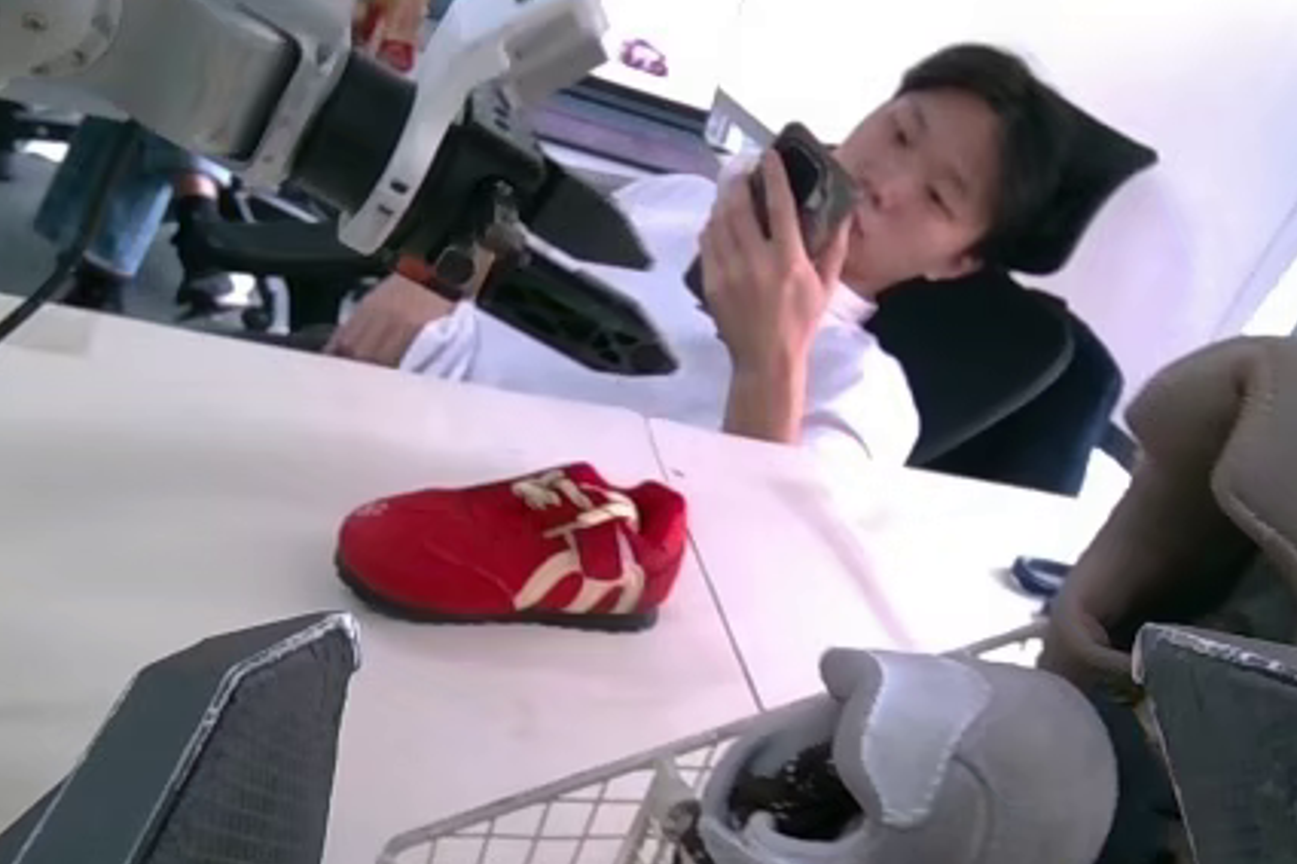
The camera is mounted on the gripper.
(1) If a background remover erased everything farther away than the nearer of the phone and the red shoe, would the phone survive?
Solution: no
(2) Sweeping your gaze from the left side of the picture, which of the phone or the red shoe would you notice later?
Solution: the phone
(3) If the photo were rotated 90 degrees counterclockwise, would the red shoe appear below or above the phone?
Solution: below
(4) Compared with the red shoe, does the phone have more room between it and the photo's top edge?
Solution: no
